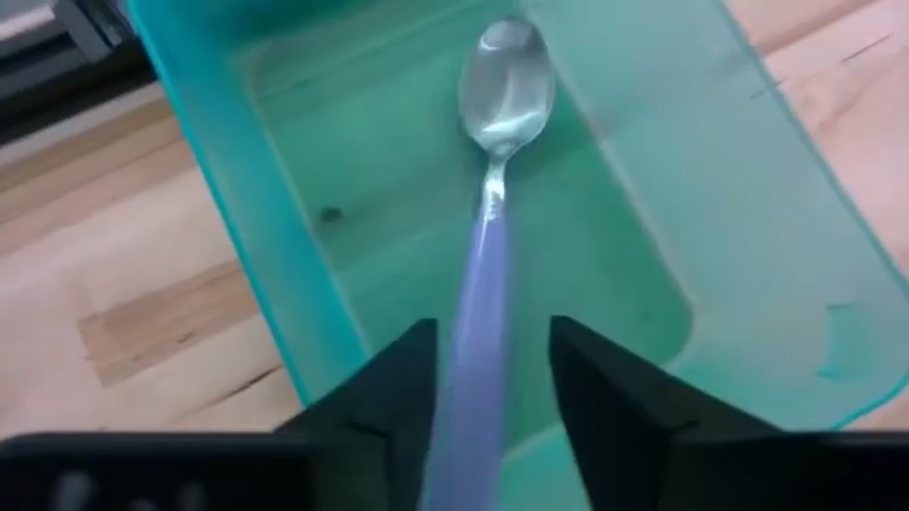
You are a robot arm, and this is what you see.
Q1. Check whether the end effector's approach axis comes within 0.03 metres of the spoon. (Y/N)
A1. N

Q2. Tell me how much farther the gripper must advance to line up with the spoon. Roughly is fine. Tell me briefly.
A2. Estimated 0.08 metres.

